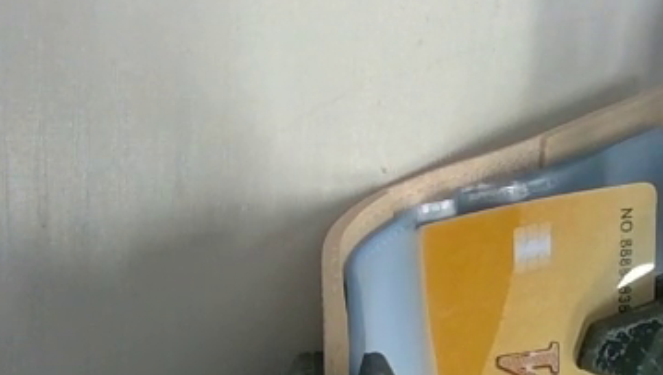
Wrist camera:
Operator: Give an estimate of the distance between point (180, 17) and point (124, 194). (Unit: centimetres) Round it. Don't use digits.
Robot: Three centimetres.
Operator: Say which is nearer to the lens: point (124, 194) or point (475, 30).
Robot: Point (124, 194).
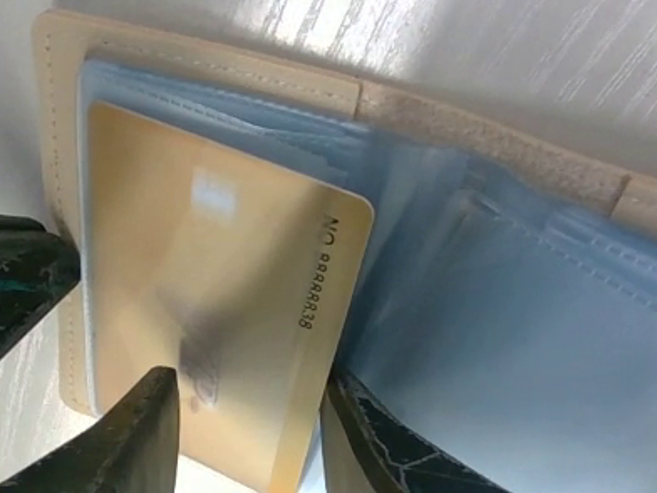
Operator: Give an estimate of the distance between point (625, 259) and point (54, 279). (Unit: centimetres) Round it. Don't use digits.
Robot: Eleven centimetres.
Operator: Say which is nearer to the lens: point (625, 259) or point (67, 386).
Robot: Point (625, 259).
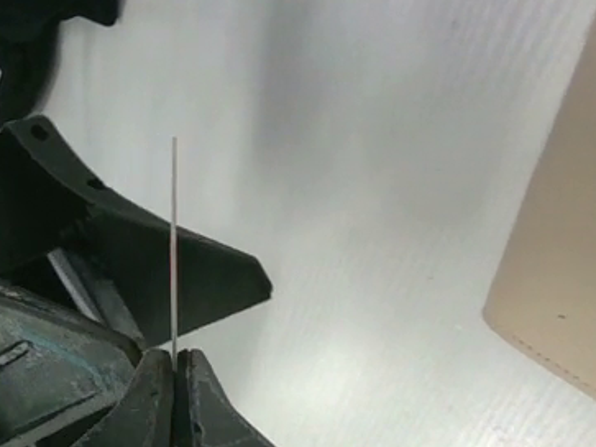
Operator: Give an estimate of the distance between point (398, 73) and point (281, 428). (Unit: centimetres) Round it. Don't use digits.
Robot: Nineteen centimetres.
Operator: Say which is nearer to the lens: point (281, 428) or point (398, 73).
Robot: Point (398, 73).
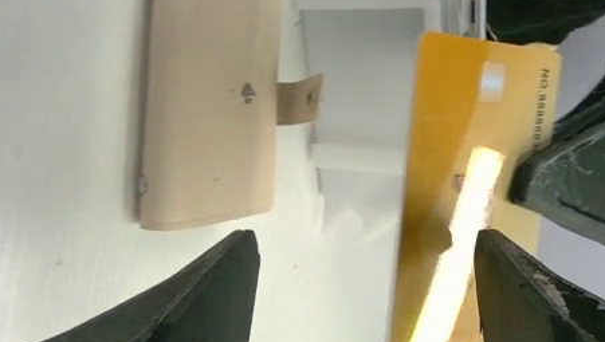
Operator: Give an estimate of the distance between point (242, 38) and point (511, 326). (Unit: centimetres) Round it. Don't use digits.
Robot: Seventeen centimetres.
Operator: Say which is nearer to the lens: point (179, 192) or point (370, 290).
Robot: Point (179, 192).
